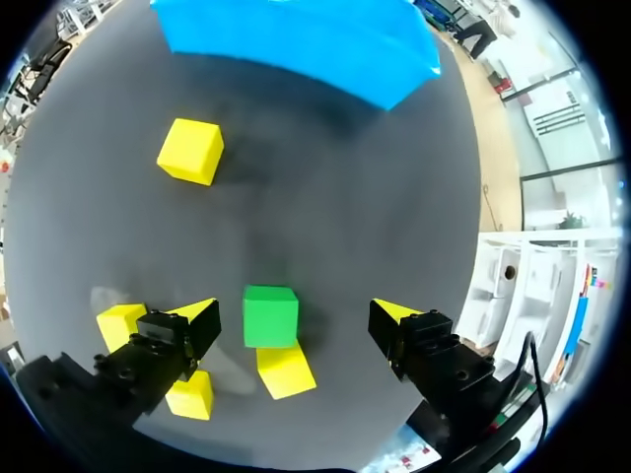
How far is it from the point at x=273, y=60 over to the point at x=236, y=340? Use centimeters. 21.0 centimeters
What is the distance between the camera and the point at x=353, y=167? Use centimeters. 13.8 centimeters
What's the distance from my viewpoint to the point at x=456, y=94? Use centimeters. 16.9 centimeters
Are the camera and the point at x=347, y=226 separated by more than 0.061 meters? yes
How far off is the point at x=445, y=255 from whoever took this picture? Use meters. 0.153 meters
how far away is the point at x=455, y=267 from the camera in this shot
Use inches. 6.1 inches
